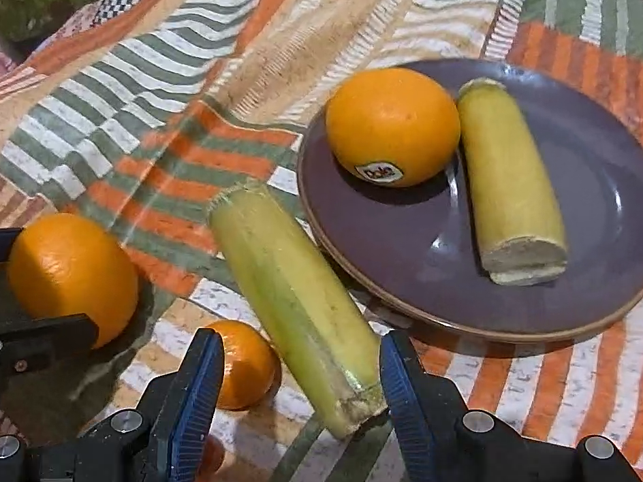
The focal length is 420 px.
**Question:** Is the green-yellow corn cob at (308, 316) wider than 10 millimetres across?
Options: No | Yes
**Answer:** Yes

**Question:** In terms of the image's left and right, which way does the green-yellow corn cob go to reach the purple plate at (406, 245)?
Options: left | right
**Answer:** right

